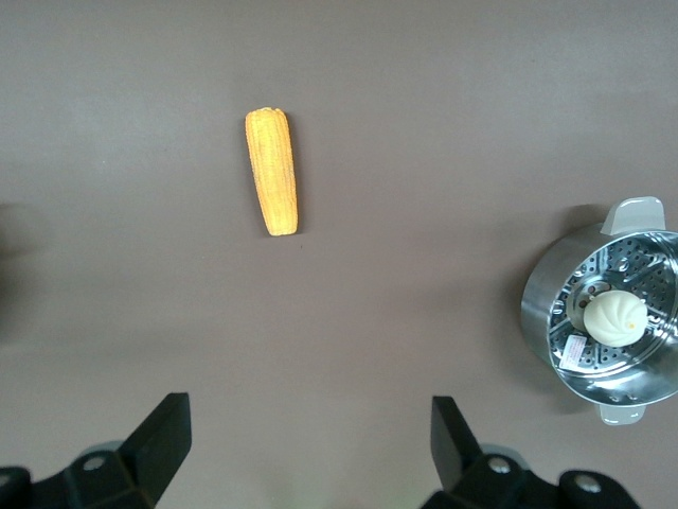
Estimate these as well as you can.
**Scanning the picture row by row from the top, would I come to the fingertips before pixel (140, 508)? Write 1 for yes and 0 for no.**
1

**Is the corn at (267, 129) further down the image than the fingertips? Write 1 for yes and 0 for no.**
0

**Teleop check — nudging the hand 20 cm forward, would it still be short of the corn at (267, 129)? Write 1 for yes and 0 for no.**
1

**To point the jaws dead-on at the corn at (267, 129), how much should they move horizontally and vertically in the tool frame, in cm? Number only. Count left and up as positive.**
[7.3, 17.0]

